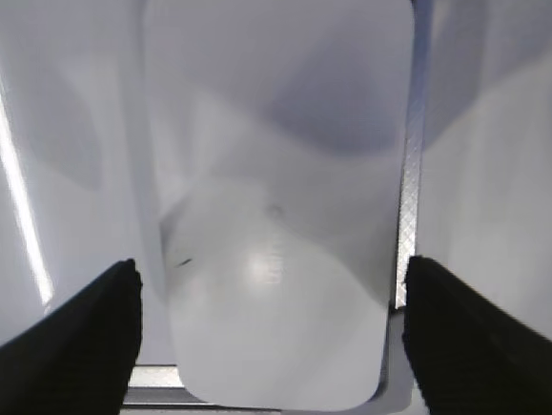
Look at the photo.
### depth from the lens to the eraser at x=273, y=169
Estimated at 0.126 m.

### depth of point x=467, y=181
Estimated at 0.161 m.

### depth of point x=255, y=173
Estimated at 0.127 m.

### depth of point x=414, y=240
Estimated at 0.164 m.

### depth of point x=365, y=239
Estimated at 0.133 m.

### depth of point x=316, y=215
Estimated at 0.131 m.

